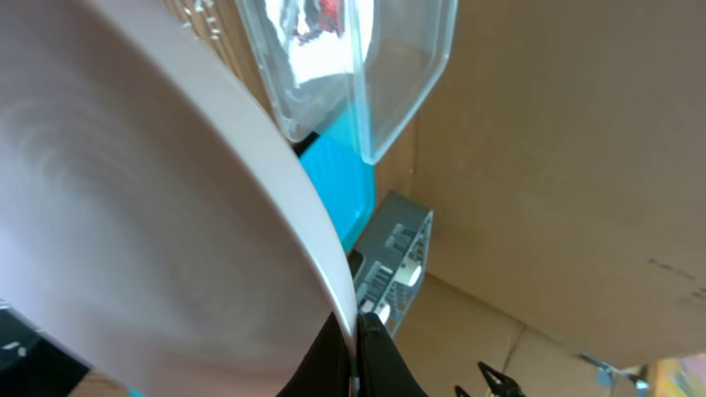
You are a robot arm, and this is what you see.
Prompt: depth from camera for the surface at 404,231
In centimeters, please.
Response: 75.7

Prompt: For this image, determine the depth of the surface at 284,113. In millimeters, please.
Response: 351

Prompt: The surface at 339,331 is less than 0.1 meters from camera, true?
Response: yes

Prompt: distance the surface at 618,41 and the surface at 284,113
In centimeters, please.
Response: 44.0

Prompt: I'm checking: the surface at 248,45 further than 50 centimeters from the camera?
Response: no

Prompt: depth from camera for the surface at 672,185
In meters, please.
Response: 0.567

